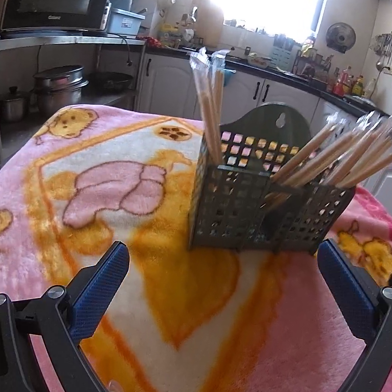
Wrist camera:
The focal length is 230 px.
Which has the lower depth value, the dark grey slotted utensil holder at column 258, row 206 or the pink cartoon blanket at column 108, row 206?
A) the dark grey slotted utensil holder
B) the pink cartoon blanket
A) the dark grey slotted utensil holder
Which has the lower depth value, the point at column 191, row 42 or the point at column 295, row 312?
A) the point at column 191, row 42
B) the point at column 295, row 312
B) the point at column 295, row 312
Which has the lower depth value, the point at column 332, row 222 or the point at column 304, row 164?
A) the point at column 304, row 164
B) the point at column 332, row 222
A) the point at column 304, row 164
